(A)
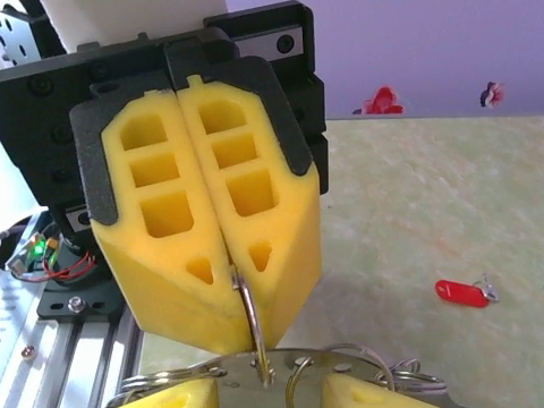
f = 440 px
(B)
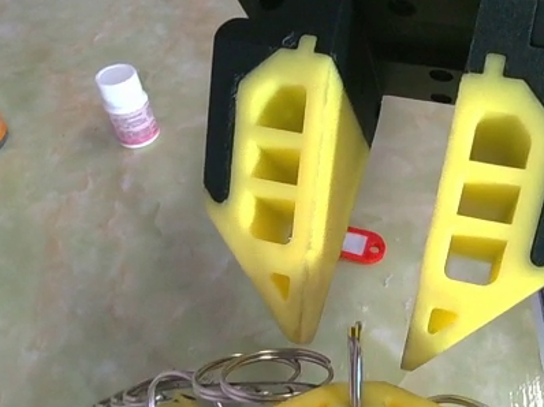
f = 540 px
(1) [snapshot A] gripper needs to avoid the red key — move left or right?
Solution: left
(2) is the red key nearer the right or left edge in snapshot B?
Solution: right
